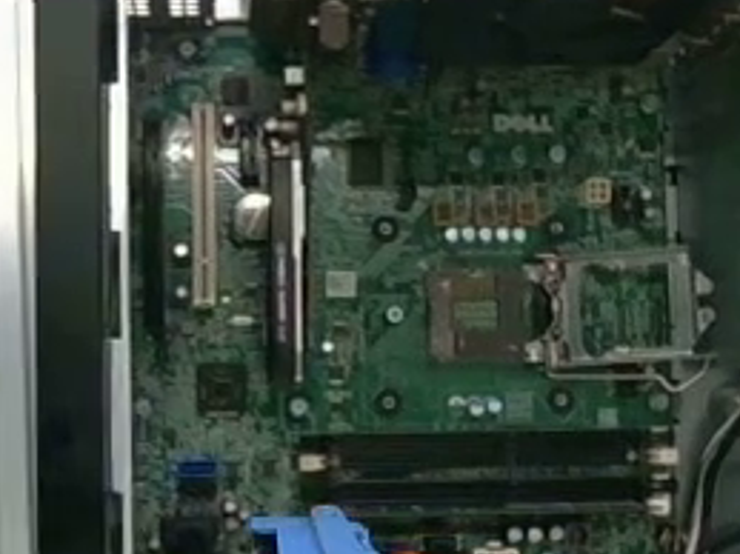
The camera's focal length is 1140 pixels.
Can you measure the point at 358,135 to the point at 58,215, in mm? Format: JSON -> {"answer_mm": 200}
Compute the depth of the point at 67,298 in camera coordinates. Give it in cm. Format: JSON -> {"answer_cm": 32.1}
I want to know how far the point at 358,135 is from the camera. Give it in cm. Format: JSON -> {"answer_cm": 50.1}
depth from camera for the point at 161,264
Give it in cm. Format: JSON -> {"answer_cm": 47.8}
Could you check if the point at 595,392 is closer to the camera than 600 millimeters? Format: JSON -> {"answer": true}
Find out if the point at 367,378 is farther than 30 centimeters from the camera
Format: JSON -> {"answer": true}
